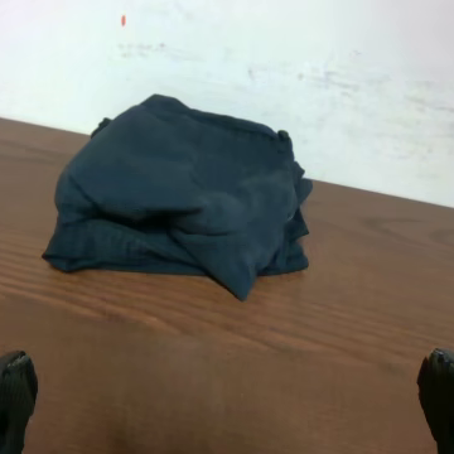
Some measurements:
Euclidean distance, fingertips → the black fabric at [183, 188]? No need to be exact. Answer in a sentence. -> The separation between the fingertips and the black fabric at [183, 188] measures 26 cm.
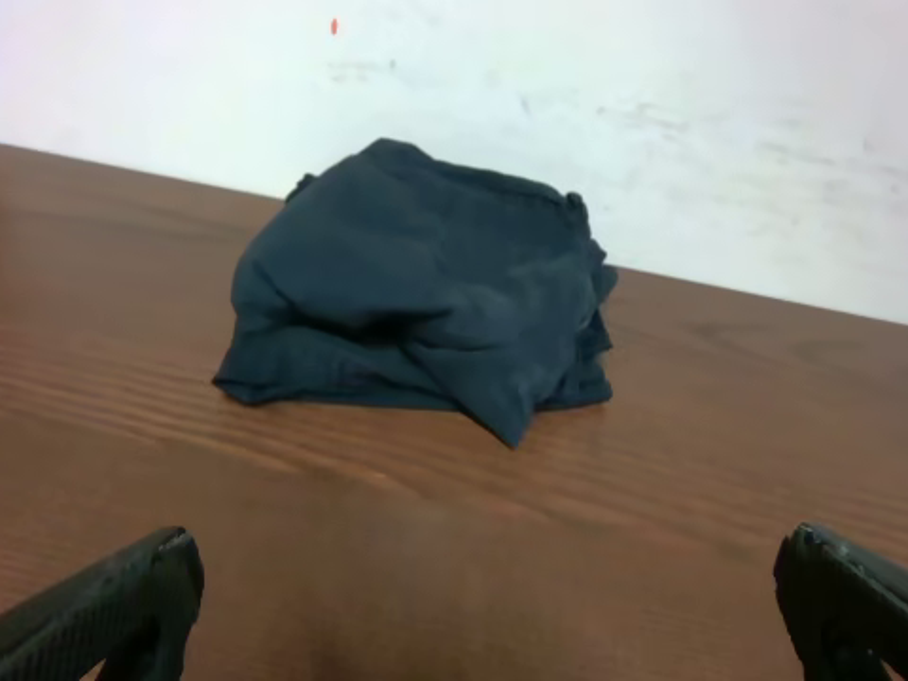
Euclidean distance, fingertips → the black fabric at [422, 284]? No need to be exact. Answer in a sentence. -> The separation between the fingertips and the black fabric at [422, 284] measures 26 cm.
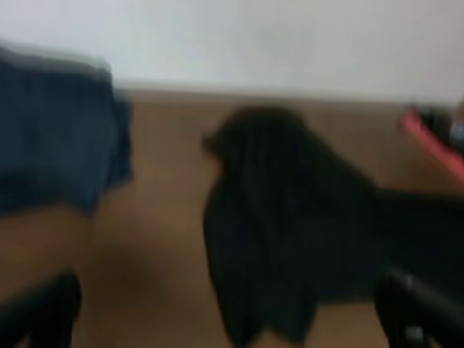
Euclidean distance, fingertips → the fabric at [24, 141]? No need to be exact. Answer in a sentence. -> The separation between the fingertips and the fabric at [24, 141] measures 36 cm.
